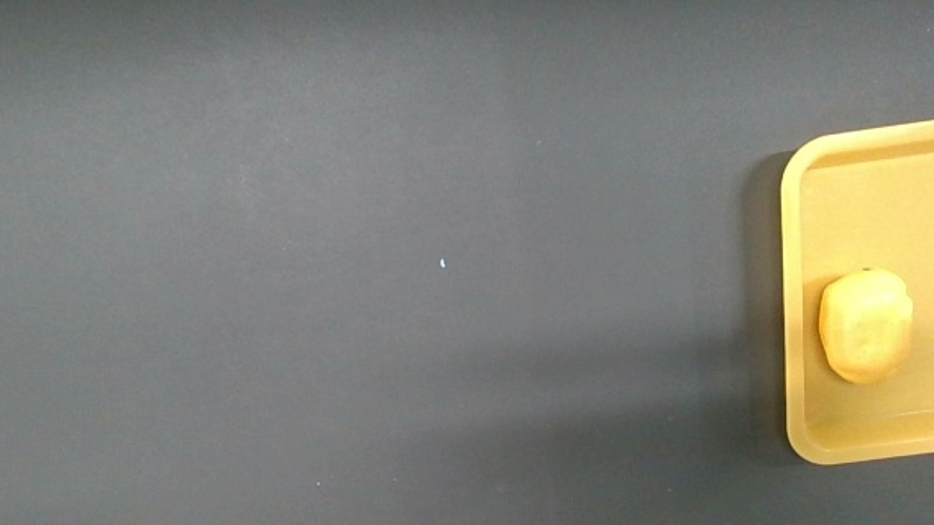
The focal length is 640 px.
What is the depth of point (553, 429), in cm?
54.4
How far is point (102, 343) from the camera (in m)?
0.533
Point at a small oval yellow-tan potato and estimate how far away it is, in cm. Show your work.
Position in the image: (865, 305)
Opposite edges: (865, 269), (865, 383)
Size in pixels = 383 - 269 = 114 px
Physical size ≈ 8.8 cm
Depth = focal length · physical size / size in pixels = 640 · 8.8 / 114 = 49.4 cm
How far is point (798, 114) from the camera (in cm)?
49.2
